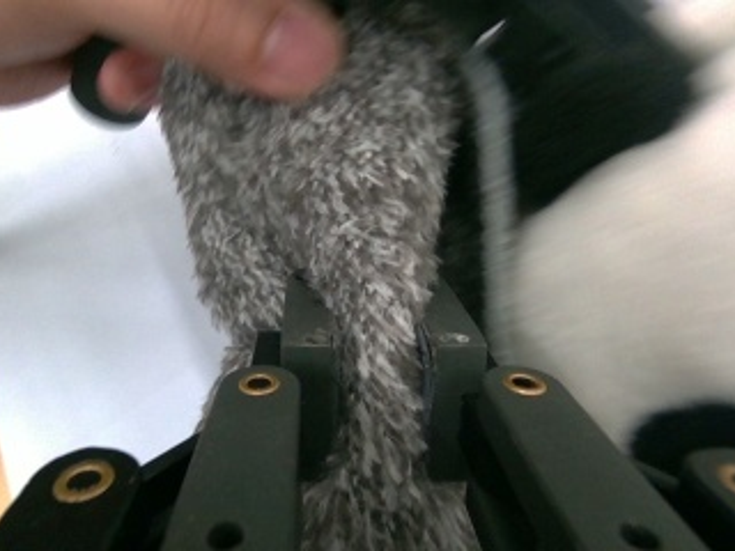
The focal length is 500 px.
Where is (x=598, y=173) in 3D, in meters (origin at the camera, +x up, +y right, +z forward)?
(0.021, 0.046, 0.105)

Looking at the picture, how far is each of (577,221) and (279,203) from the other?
0.206ft

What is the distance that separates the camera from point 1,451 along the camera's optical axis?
18.5cm

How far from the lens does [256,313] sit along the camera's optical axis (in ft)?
0.310

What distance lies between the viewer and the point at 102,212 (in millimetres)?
233

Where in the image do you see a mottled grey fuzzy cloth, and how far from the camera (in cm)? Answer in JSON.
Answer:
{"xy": [341, 207], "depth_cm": 8.6}

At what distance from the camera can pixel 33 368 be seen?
20.0cm

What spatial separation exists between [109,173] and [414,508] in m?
0.233

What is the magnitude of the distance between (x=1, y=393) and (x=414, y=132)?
0.689 ft

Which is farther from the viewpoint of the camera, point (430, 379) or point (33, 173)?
point (33, 173)

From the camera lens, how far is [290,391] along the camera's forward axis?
6.8cm

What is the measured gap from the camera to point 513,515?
6.5cm

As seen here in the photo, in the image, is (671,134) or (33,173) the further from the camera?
(33,173)

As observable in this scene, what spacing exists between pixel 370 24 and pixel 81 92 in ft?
0.285

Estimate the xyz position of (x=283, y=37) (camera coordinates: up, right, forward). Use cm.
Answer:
(4.6, -1.6, 9.6)

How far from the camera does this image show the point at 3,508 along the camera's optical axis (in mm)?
176

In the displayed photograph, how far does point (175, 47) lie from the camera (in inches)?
3.76

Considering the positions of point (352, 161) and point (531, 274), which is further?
point (531, 274)
